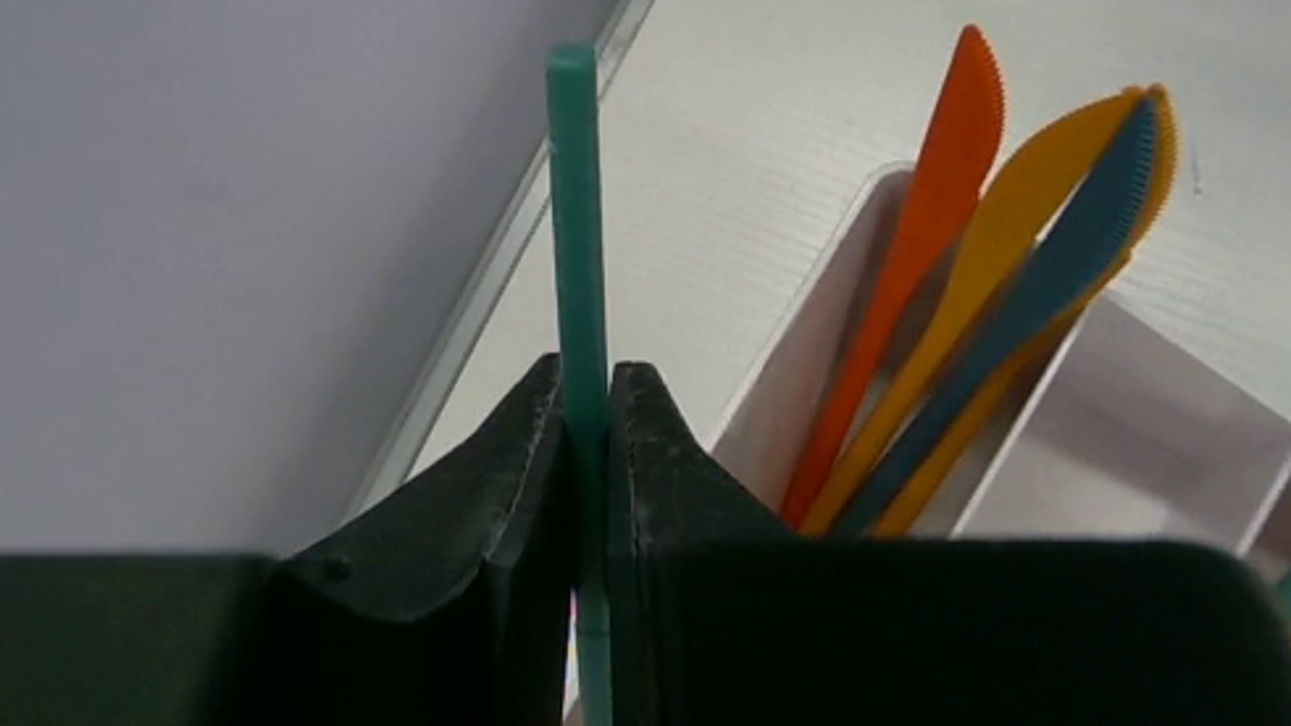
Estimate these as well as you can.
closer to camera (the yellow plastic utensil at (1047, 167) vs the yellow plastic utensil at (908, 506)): yellow plastic utensil at (1047, 167)
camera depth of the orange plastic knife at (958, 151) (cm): 19.6
